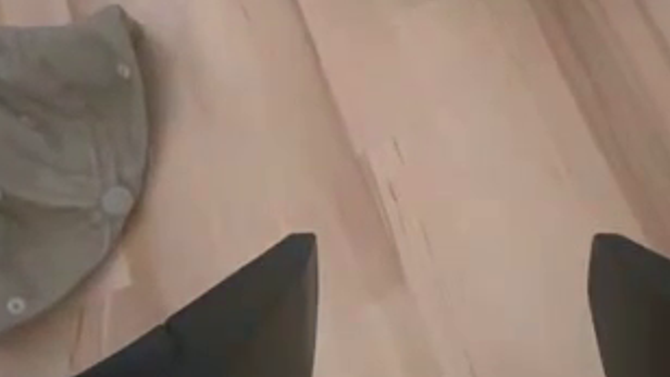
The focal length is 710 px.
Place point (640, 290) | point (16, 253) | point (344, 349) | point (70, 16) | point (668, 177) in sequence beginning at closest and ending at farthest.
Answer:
point (640, 290) < point (668, 177) < point (344, 349) < point (16, 253) < point (70, 16)

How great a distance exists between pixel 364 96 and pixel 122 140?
0.444 feet

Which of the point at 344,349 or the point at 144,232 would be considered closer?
the point at 344,349

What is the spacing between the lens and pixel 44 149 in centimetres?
39.3

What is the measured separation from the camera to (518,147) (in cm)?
34.5

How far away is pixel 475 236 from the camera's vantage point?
1.121ft

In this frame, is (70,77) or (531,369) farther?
(70,77)

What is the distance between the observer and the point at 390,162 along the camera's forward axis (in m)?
0.364

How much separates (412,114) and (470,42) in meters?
0.050

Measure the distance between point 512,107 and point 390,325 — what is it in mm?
124

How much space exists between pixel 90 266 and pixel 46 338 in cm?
4.7

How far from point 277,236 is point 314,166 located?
4.1cm

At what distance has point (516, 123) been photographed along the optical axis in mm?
348

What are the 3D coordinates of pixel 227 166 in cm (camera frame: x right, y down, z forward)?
(-5.8, -1.3, 39.2)

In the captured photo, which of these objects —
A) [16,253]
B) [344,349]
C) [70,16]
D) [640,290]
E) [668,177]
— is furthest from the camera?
[70,16]

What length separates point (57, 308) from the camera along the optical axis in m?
0.404

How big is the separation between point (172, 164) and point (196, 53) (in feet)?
0.221

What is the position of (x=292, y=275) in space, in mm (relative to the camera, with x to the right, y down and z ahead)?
(-5, 10, 88)

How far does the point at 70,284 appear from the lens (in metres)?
0.390

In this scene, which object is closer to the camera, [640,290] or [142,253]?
[640,290]

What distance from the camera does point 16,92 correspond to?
1.288 ft

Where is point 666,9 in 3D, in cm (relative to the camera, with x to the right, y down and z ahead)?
(16.7, -9.0, 33.7)

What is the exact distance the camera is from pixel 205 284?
380 mm
